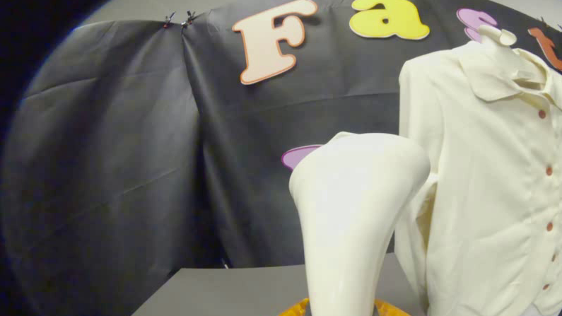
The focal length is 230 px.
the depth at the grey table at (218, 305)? approx. 13 inches
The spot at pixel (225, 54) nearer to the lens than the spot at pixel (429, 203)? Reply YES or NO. NO
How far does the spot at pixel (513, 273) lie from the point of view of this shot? approx. 6 inches
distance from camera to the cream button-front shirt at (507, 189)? approx. 7 inches
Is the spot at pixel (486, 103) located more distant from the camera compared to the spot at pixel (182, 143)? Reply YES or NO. NO
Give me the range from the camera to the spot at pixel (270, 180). approx. 25 inches
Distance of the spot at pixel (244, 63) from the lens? approx. 24 inches
